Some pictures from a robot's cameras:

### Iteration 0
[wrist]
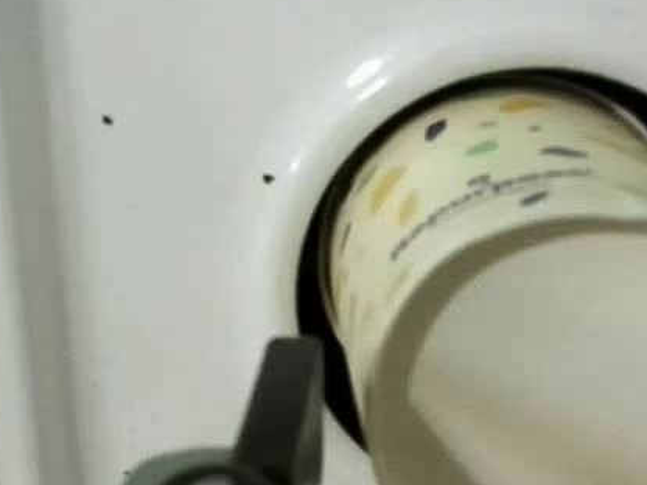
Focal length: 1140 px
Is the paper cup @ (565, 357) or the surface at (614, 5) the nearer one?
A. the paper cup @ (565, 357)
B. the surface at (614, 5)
A. the paper cup @ (565, 357)
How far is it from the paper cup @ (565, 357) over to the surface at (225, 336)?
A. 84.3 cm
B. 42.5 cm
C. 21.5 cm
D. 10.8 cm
D. 10.8 cm

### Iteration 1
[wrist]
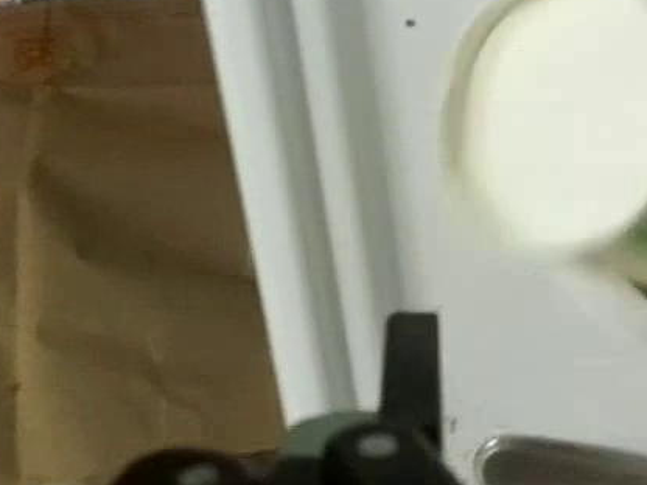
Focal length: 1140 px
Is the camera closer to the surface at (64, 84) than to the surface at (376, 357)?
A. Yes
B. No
B. No
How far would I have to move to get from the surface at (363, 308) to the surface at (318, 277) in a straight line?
1.7 cm

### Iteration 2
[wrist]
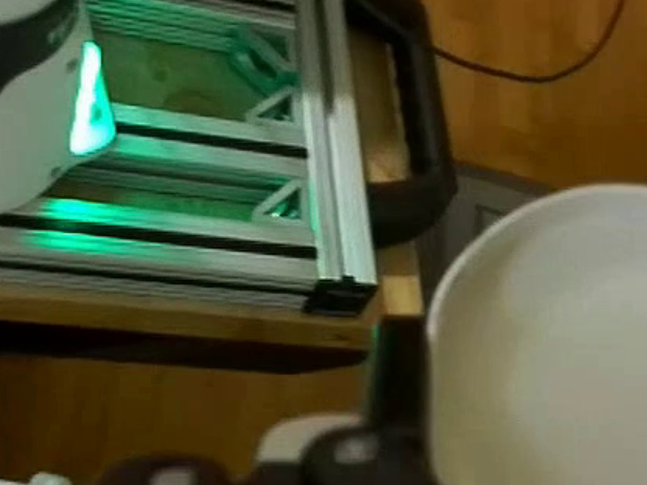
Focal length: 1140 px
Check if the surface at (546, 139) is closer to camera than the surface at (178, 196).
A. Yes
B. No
B. No
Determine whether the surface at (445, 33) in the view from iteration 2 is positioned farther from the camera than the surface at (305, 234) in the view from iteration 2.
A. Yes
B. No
A. Yes
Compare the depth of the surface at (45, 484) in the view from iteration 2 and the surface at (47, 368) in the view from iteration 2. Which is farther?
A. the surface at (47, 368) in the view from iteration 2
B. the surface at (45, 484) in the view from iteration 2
A. the surface at (47, 368) in the view from iteration 2
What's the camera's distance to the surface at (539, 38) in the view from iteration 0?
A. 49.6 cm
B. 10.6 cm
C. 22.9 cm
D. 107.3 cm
C. 22.9 cm
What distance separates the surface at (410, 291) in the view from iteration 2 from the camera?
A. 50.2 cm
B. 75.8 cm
B. 75.8 cm
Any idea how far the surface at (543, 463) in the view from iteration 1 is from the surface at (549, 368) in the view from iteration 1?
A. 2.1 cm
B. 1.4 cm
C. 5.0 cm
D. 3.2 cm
D. 3.2 cm
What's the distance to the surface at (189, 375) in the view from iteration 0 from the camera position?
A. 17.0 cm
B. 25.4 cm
B. 25.4 cm
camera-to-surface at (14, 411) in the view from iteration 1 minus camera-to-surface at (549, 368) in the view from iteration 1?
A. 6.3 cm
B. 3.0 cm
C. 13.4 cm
C. 13.4 cm
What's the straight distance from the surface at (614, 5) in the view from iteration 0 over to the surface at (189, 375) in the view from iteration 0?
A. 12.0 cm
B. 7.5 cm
A. 12.0 cm
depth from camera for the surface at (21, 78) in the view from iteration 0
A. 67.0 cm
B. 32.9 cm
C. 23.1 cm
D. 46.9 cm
C. 23.1 cm
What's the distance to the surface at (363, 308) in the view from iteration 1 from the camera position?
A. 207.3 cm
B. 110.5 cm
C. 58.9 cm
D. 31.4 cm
D. 31.4 cm
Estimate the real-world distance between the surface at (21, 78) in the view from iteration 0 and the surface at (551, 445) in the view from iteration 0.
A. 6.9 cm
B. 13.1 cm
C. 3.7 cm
B. 13.1 cm
